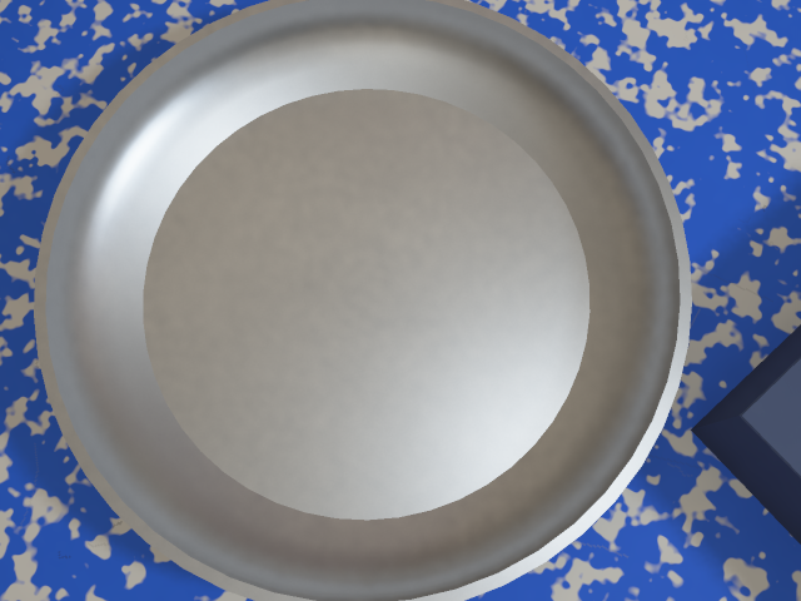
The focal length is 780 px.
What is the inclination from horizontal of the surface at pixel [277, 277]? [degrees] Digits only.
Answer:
0
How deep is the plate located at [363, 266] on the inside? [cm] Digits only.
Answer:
2.8
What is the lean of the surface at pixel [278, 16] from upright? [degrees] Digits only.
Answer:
8
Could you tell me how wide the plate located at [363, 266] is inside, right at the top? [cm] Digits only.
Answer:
22.9
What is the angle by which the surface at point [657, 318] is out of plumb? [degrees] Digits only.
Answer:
34
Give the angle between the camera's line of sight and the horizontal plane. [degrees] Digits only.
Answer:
75
